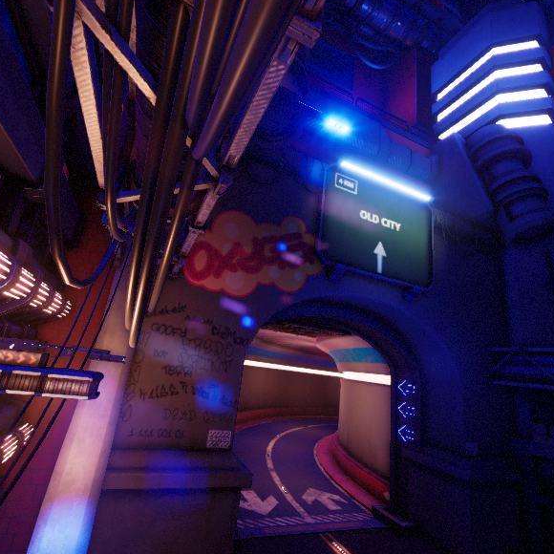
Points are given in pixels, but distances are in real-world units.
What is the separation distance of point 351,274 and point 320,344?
17714mm

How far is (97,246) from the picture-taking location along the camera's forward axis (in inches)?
523

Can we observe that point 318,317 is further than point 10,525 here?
Yes

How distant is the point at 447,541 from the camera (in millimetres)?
16184

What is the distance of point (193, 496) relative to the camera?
10.6 meters

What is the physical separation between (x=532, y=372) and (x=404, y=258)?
362 inches

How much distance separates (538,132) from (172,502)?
106 ft

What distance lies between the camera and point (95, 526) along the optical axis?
9333 mm

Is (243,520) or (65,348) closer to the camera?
(65,348)

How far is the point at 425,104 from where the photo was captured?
106 feet

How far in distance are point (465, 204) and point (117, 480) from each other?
78.3 feet

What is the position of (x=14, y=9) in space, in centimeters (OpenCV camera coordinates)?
(-563, -574, 640)

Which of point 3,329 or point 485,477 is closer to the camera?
point 3,329

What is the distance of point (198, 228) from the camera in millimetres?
7048

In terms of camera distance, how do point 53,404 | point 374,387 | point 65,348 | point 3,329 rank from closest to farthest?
point 65,348, point 3,329, point 53,404, point 374,387

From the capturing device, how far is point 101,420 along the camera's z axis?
8354 mm

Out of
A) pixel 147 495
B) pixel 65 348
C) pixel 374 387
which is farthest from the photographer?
pixel 374 387

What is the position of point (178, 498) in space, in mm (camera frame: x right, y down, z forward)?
(-3443, 7670, 10433)

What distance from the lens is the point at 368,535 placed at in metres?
16.5

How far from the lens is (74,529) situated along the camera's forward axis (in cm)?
668

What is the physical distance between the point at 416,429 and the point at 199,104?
22.4m

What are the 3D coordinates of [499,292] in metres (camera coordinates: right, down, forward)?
(14.94, 1.08, 21.12)

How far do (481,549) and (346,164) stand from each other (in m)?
20.5
